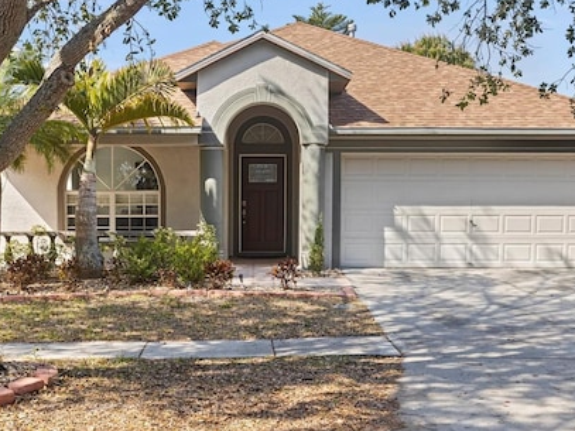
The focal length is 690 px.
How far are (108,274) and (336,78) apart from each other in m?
5.81

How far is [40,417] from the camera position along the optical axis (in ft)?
17.3

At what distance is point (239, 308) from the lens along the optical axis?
9661mm

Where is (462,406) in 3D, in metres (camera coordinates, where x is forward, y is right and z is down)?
(5.57, 1.44, 1.56)

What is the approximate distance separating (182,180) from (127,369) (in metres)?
8.83

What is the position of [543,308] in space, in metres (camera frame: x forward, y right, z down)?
(9.90, 3.77, 1.38)

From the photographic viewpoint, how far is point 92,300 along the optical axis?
10333 mm

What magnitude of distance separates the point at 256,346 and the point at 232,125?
8.32 metres

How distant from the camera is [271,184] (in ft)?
51.3

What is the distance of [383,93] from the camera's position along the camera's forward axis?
15142mm

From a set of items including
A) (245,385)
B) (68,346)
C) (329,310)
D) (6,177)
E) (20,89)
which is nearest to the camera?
(245,385)

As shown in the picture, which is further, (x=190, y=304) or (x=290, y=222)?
(x=290, y=222)

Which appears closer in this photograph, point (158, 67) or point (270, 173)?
point (158, 67)

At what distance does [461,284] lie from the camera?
12.0 m

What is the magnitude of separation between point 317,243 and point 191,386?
24.0ft

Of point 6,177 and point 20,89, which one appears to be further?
point 6,177

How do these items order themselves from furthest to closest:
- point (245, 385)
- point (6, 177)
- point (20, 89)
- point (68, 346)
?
1. point (6, 177)
2. point (20, 89)
3. point (68, 346)
4. point (245, 385)

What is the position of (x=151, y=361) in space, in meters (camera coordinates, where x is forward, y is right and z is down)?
(6.98, -1.35, 1.45)

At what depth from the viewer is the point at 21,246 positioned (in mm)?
12488

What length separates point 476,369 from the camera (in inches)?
263

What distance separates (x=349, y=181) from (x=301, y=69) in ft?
8.01

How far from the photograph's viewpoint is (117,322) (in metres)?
8.78

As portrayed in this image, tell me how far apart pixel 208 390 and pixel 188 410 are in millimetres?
516
